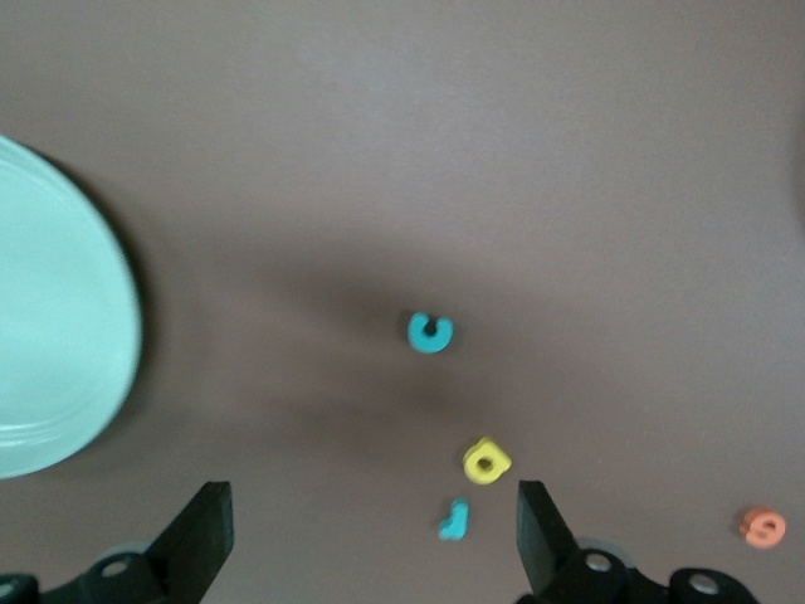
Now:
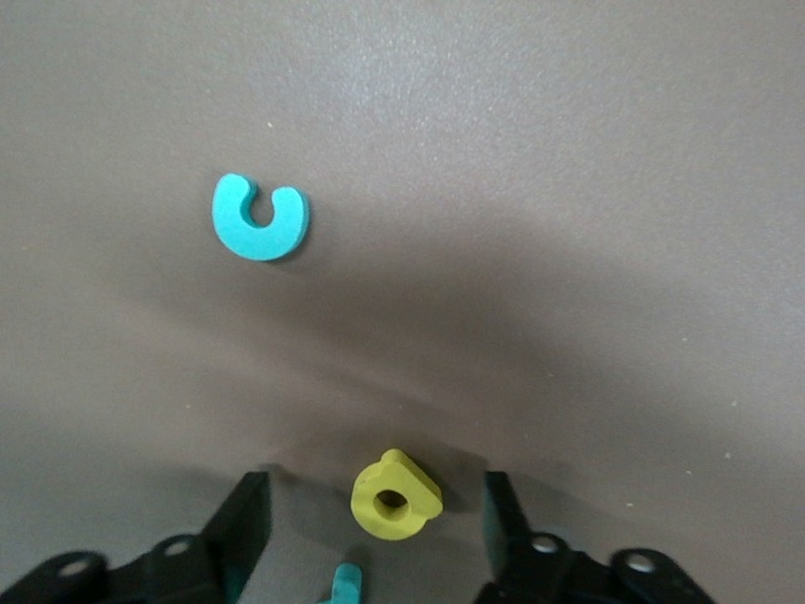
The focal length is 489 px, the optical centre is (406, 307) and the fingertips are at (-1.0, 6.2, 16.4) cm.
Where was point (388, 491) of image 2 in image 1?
[482, 459]
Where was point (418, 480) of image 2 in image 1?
[499, 451]
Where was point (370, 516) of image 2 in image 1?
[473, 472]
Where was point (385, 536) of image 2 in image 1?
[480, 482]
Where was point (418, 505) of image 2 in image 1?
[498, 464]
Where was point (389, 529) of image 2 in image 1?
[482, 478]
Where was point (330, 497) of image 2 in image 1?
[451, 462]
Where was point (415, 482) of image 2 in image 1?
[497, 453]
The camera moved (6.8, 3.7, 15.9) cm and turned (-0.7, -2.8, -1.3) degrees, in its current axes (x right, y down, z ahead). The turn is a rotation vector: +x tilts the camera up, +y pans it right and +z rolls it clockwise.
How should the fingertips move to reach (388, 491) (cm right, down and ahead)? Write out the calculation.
In image 1: (482, 459)
Lens distortion: small
Without the rotation = (482, 459) rotated by (0.7, 2.8, 1.3) degrees = (503, 456)
Disparity in x = 503 - 388 = 115 px
Pixels from centre = 503 - 406 = 97 px
Depth = (focal length · move right - pixels from centre · move ahead) / disparity = (489 · 6.8 - 97 · 15.9) / 115 = (3325.2 - 1542.3) / 115 = 1782.9 / 115 = 15.5 cm
Right of the camera = (x - centre x) · depth / focal length = (388 - 406) · 15.5 / 489 = -0.6 cm
Down from the camera = (y - centre y) · depth / focal length = (491 - 307) · 15.5 / 489 = 5.8 cm
Offset = (right, down, depth) - fingertips = (-0.6, 5.8, 15.5) - (-1.0, 6.2, 16.4) = (0.4, -0.4, -0.9) cm
Between the fingers? yes
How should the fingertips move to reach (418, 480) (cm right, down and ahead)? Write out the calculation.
In image 1: (499, 451)
Lens distortion: small
Without the rotation = (499, 451) rotated by (0.7, 2.8, 1.3) degrees = (520, 448)
Disparity in x = 520 - 418 = 102 px
Pixels from centre = 520 - 406 = 114 px
Depth = (focal length · move right - pixels from centre · move ahead) / disparity = (489 · 6.8 - 114 · 15.9) / 102 = (3325.2 - 1812.6) / 102 = 1512.6 / 102 = 14.8 cm
Right of the camera = (x - centre x) · depth / focal length = (418 - 406) · 14.8 / 489 = 0.4 cm
Down from the camera = (y - centre y) · depth / focal length = (480 - 307) · 14.8 / 489 = 5.2 cm
Offset = (right, down, depth) - fingertips = (0.4, 5.2, 14.8) - (-1.0, 6.2, 16.4) = (1.4, -1.0, -1.6) cm
Between the fingers? maybe
